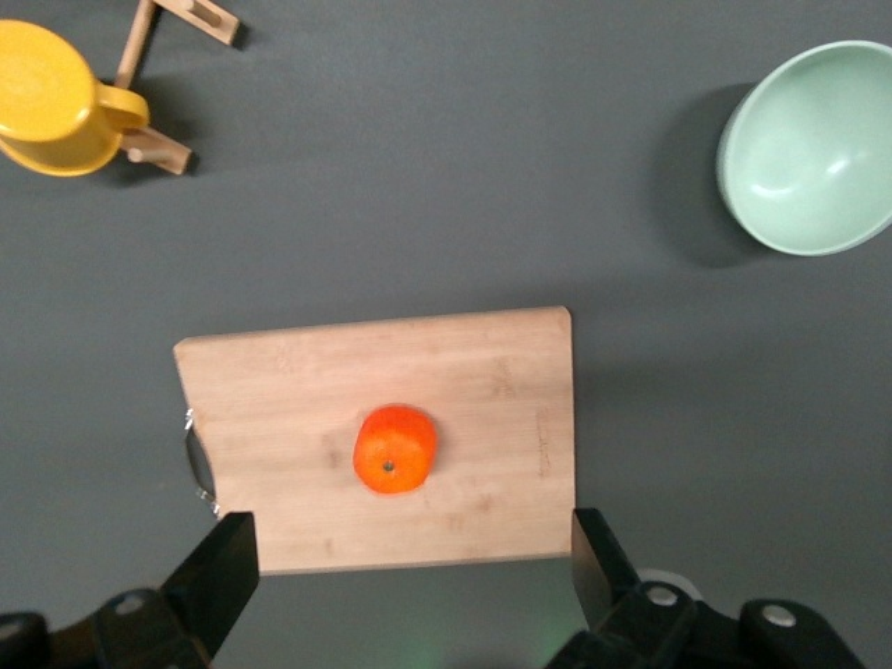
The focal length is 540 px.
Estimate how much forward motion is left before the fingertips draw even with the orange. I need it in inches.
9.9
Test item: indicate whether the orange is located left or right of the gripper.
left
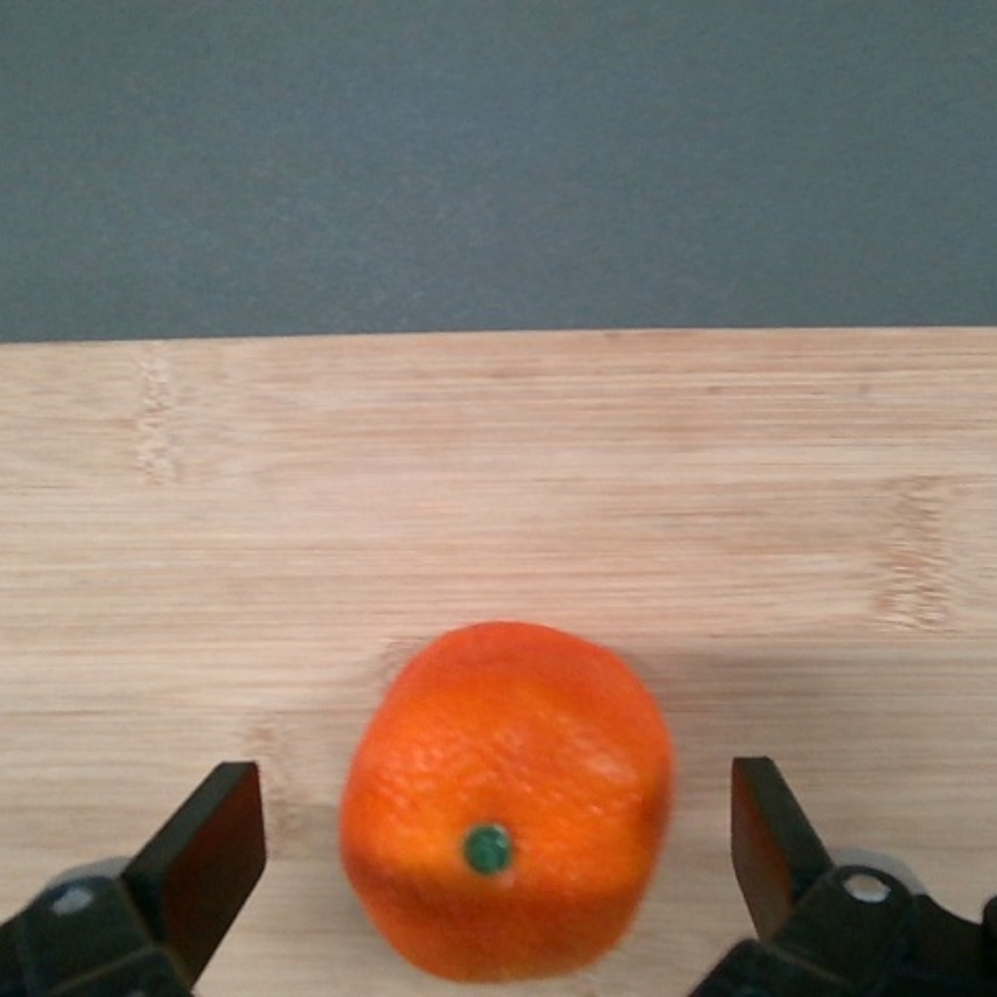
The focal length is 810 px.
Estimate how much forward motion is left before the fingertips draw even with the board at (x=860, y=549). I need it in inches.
1.2
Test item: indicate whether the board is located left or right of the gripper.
right
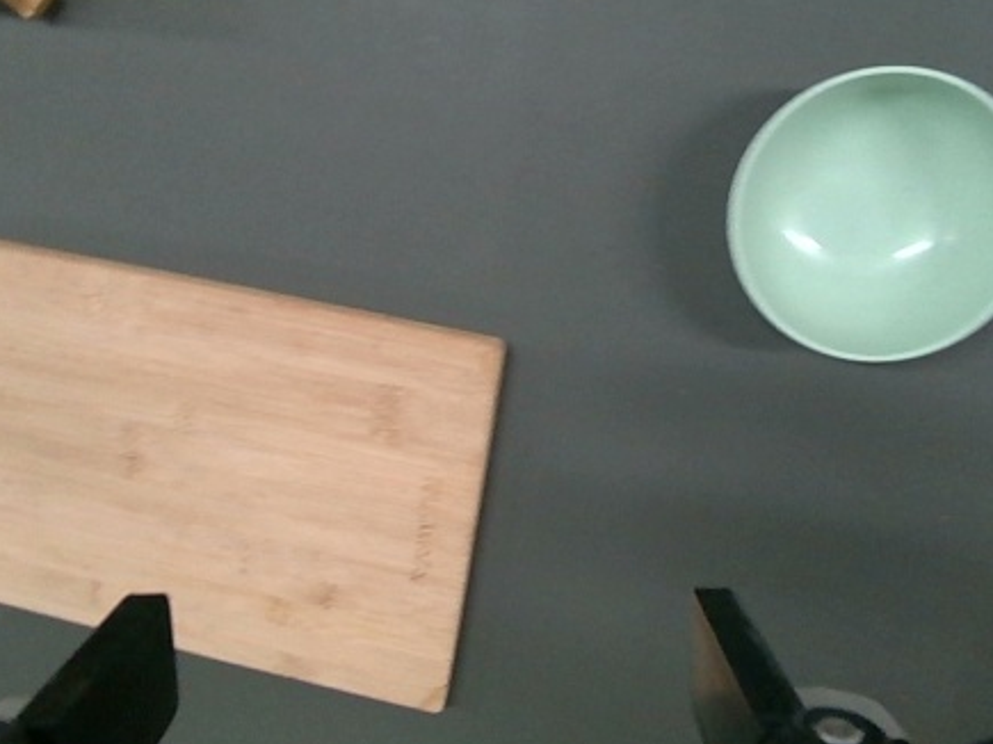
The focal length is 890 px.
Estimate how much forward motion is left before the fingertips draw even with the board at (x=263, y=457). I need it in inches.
13.9
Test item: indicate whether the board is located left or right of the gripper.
left
